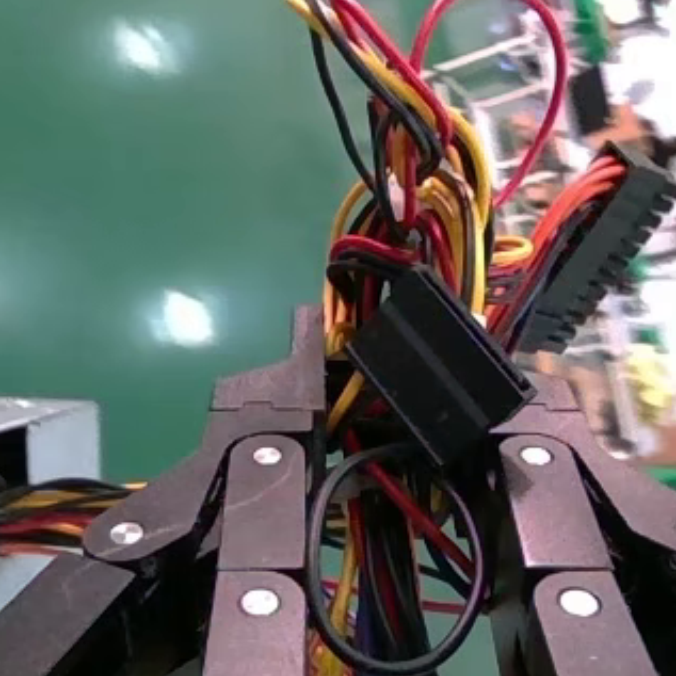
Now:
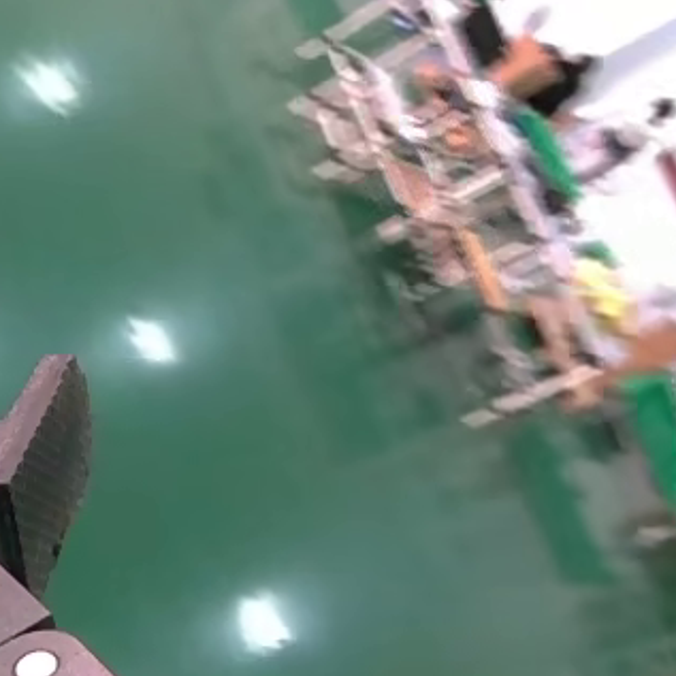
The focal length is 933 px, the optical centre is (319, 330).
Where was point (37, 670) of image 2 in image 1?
on the gripper
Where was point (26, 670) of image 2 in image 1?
on the gripper
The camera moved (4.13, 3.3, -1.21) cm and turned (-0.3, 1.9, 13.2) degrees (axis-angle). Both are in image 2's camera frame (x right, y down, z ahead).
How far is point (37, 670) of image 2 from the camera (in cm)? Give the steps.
Same point in image 1: it moves with the camera, so can't triangulate
Estimated depth ≈ 8.2 cm
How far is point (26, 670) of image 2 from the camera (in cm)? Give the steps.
Same point in image 1: it moves with the camera, so can't triangulate
Estimated depth ≈ 8.2 cm
